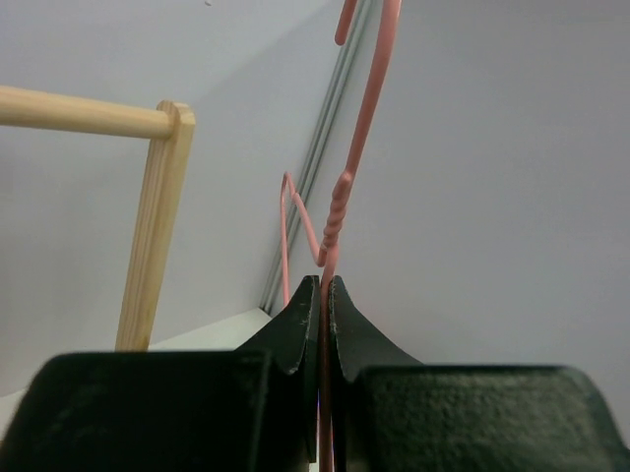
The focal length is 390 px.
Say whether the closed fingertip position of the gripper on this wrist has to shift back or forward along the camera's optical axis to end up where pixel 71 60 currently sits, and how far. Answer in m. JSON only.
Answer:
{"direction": "forward", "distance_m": 0.356}

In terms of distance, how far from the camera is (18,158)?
512 mm

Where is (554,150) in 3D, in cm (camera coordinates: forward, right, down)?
(68.6, 42.3, -15.5)

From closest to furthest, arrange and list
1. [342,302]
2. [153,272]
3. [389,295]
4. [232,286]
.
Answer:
1. [342,302]
2. [153,272]
3. [389,295]
4. [232,286]

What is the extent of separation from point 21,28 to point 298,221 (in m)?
0.699

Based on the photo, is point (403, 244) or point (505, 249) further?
point (403, 244)

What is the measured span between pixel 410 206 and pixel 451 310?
0.797 feet

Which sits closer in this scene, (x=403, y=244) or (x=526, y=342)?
(x=526, y=342)

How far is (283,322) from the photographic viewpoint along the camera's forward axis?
98 mm

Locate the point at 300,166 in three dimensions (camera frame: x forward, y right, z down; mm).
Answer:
(988, -50, -180)

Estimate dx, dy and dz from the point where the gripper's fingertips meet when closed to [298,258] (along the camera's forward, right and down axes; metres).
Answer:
(0.927, -0.061, 0.041)

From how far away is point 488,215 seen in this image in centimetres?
76.7

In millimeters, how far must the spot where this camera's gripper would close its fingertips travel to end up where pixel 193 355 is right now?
116

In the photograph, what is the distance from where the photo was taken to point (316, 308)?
110mm

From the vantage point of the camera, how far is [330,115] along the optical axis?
94.4 cm

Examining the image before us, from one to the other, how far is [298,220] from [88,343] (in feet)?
1.837

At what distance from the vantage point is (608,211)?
0.652 meters

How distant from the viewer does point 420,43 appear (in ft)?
2.638

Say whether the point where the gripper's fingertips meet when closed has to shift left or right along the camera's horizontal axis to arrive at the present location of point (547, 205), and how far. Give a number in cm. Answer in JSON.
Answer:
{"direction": "right", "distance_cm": 41.9}

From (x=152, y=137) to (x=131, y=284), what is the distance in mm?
186

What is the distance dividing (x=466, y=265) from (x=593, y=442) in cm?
82.8

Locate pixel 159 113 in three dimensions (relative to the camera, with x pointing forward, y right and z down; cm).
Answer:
(36.6, -15.3, -11.8)

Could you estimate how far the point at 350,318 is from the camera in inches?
3.93

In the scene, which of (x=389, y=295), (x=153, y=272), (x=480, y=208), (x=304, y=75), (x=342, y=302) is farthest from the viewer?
(x=389, y=295)

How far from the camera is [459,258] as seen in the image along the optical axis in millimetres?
812

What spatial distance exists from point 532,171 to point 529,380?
790 mm

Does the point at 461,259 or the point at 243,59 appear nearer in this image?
the point at 243,59
